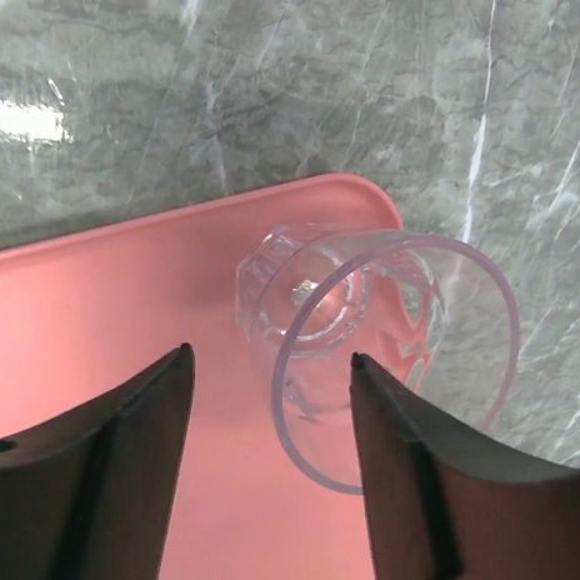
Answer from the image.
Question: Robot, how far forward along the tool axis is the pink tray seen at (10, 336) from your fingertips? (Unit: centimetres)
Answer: 2.8 cm.

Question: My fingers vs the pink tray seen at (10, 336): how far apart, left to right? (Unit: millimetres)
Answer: Left: 104 mm.

